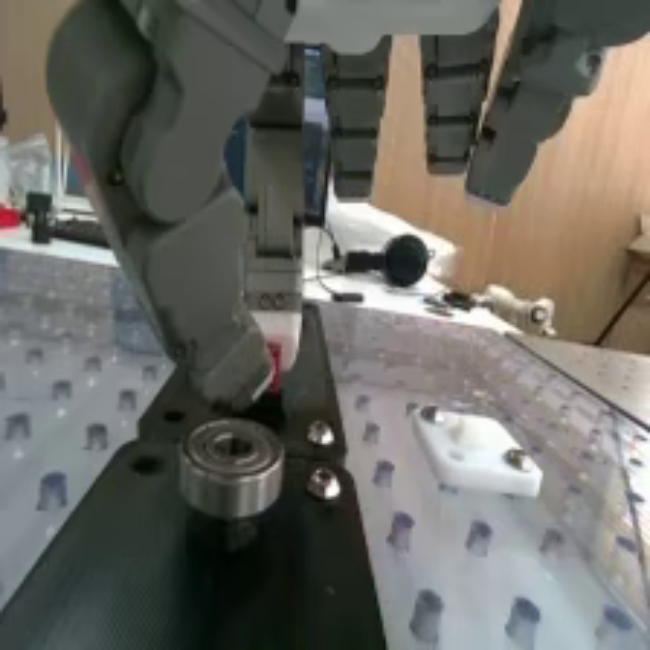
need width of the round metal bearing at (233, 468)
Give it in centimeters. 2.2
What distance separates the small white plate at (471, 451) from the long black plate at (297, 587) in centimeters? 9.3
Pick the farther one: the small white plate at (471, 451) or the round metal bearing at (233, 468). small white plate
